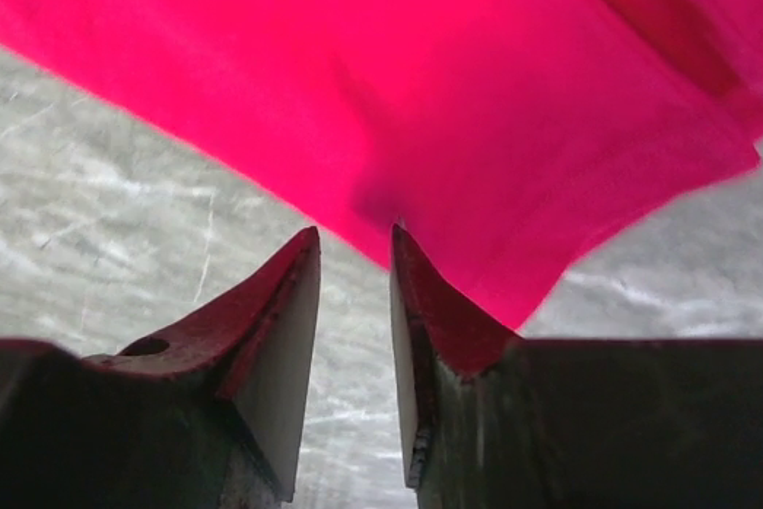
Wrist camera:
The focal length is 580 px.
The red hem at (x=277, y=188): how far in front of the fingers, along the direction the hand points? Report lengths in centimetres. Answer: 2.6
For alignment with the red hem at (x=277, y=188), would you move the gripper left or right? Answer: left
